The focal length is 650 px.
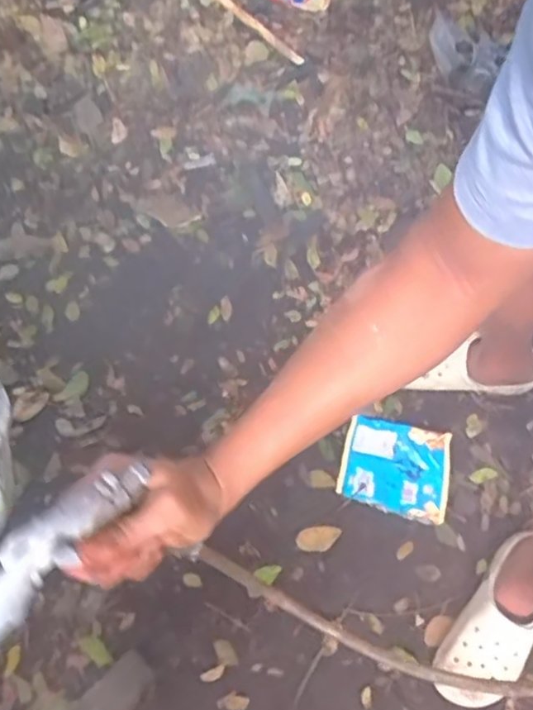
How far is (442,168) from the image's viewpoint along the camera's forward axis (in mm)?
1146

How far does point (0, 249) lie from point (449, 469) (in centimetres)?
83.4

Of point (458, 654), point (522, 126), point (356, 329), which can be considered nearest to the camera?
point (522, 126)

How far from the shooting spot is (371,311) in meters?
0.45

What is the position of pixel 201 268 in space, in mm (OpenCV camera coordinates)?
(-112, -149, 1130)

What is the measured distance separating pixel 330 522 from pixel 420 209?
0.56 meters

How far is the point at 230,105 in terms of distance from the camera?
3.957ft

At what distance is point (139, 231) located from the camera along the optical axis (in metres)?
1.15

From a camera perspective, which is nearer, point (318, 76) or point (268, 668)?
point (268, 668)

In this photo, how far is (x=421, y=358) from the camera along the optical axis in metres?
0.46

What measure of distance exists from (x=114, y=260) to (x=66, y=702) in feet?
2.22

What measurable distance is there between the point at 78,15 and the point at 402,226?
2.454 ft

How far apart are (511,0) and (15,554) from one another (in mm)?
1330

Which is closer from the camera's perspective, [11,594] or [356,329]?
[11,594]

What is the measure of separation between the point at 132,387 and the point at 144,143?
0.46m

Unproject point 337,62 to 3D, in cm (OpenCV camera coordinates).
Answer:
(13.4, -55.1, 122.3)

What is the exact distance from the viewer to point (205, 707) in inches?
35.69

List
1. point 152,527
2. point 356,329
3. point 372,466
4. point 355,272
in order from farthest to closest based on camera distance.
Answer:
point 355,272, point 372,466, point 356,329, point 152,527

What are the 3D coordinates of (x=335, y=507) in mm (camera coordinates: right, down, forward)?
(106, 234, 1000)

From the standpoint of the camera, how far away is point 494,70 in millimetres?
1181

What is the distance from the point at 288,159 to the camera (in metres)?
1.19

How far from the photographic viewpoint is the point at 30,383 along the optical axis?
3.526ft

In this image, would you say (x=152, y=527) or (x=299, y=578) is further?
(x=299, y=578)
